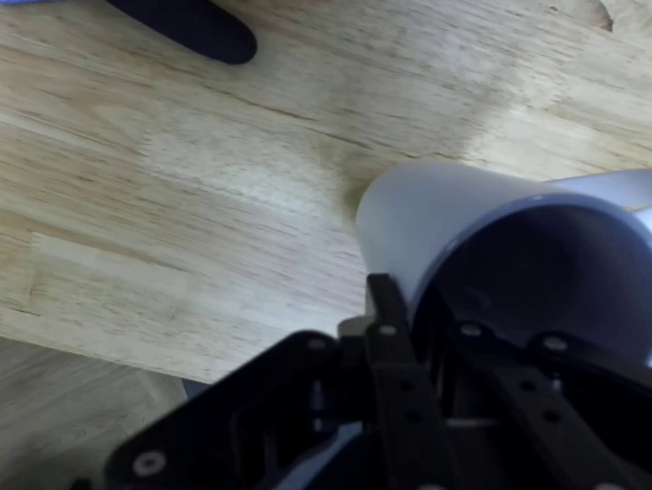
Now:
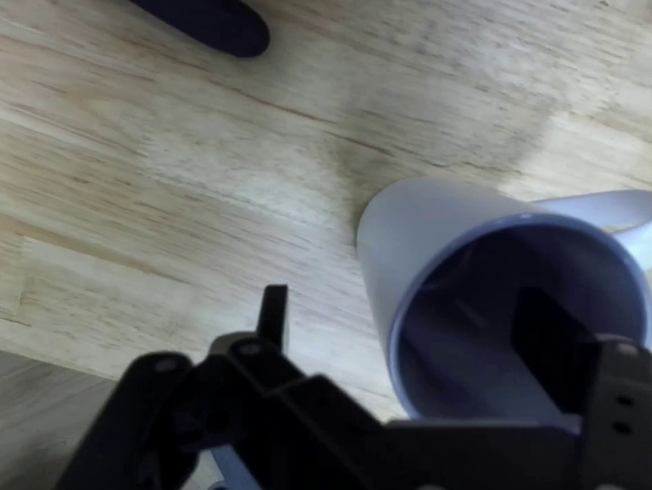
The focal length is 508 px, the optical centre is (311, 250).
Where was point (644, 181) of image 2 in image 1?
[595, 166]
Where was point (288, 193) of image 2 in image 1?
[277, 186]
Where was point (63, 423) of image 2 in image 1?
[57, 422]
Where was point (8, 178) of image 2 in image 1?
[18, 179]
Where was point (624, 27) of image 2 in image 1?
[572, 29]
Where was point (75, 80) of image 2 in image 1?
[78, 87]
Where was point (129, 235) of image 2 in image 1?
[131, 229]
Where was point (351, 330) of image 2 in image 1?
[338, 309]
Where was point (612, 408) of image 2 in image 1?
on the gripper
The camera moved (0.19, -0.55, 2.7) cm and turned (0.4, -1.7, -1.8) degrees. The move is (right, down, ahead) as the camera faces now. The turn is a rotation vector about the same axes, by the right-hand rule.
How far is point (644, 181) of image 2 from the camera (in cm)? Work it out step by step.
Match in image 1: (595, 166)
Lens distortion: small
Without the rotation = (595, 166) rotated by (-0.4, 1.7, 1.8) degrees = (617, 178)
Disparity in x = 617 - 644 = -27 px
Pixels from centre = 617 - 311 = 306 px
Depth = (focal length * move right - pixels from centre * move ahead) / disparity = (508 * 0.19 - 306 * 2.7) / (-27) = (96.52 - 826.2) / (-27) = -729.68 / (-27) = 27.0 cm
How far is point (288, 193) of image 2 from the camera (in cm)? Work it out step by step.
Match in image 1: (277, 186)
Lens distortion: small
Without the rotation = (277, 186) rotated by (-0.4, 1.7, 1.8) degrees = (294, 189)
Disparity in x = 294 - 288 = 6 px, too small to triangulate
Estimated depth ~ 26.9 cm
